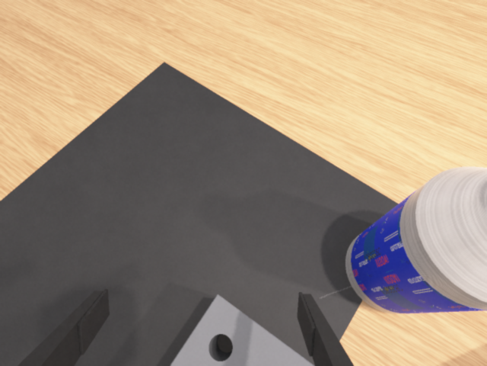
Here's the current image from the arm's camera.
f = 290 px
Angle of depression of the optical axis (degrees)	65
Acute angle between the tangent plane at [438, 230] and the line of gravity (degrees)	32
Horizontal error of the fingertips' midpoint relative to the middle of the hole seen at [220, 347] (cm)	2.1
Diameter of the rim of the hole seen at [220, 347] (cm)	1.4
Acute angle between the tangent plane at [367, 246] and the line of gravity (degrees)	0
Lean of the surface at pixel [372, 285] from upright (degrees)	0
